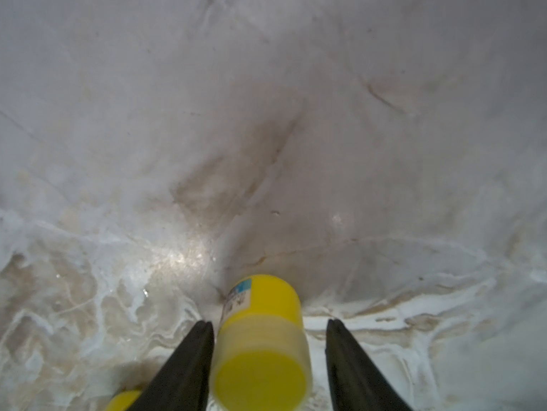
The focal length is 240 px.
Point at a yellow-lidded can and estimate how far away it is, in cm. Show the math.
Position in the image: (261, 379)
Edge pixels: (216, 342), (307, 342)
Span in the image = 307 − 216 = 91 px
Real span ≈ 3.2 cm
Distance from the camera = focal length × real span ÷ span in the image = 240 × 3.2 ÷ 91 = 8.4 cm
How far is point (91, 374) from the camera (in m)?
0.120
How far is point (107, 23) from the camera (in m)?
0.076
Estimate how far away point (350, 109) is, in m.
0.084
